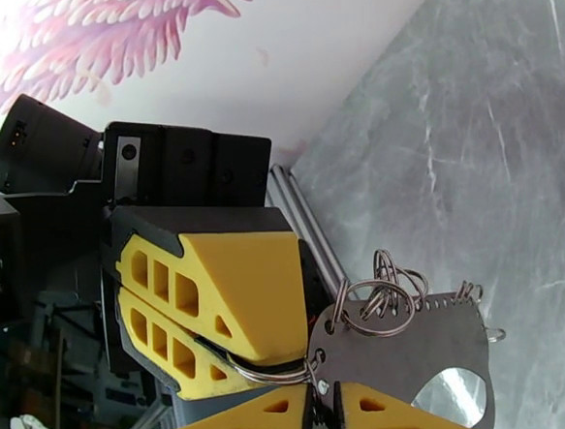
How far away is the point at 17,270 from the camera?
0.117 m

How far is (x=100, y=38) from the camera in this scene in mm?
582

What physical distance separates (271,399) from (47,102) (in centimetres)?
71.7

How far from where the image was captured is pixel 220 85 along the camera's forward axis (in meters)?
0.688

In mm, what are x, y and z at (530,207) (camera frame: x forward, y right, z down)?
(361, 251, -4)

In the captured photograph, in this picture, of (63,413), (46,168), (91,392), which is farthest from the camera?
(91,392)

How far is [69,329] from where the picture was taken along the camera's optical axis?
2.910 m

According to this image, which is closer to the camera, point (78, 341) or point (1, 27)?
point (1, 27)

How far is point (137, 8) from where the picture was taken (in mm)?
572

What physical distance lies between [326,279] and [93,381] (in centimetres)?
287.7

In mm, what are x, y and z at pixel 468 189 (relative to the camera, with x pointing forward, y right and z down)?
(434, 212, -27)

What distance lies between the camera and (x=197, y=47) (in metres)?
0.640

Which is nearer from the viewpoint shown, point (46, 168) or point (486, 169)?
point (46, 168)

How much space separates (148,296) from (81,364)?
3263mm

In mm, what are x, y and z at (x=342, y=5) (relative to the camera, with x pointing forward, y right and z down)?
(648, 100, -368)

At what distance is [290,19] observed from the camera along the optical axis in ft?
2.126

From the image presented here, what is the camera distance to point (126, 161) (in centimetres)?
14.8

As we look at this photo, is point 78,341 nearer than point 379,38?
No

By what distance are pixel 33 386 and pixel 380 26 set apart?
316.1 centimetres

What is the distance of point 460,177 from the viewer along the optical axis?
449 mm

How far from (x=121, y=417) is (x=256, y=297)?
123.11 inches

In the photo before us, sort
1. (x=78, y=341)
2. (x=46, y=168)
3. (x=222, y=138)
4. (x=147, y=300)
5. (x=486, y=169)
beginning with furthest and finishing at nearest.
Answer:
(x=78, y=341)
(x=486, y=169)
(x=46, y=168)
(x=222, y=138)
(x=147, y=300)

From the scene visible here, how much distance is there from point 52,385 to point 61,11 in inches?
114.20
